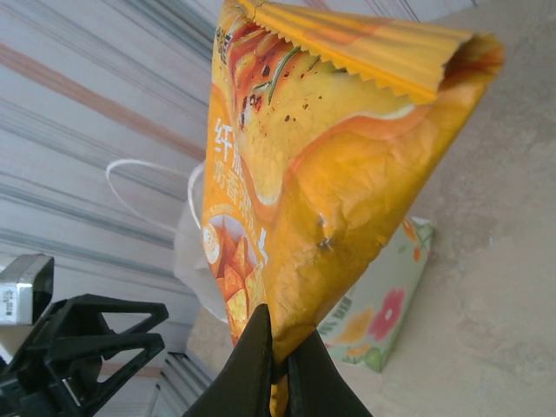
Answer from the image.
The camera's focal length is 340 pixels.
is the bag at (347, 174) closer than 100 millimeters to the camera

Yes.

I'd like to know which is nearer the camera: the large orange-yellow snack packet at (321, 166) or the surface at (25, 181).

The large orange-yellow snack packet at (321, 166) is nearer.

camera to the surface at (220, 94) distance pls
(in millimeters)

It's roughly 135 millimeters from the lens.

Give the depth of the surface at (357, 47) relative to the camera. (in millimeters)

About 73 millimeters.

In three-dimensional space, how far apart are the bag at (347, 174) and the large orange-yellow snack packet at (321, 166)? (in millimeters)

Just about 8 millimeters.

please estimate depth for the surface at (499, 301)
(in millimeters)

I'd estimate 365 millimeters.

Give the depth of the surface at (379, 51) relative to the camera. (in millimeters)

Looks like 67 millimeters.

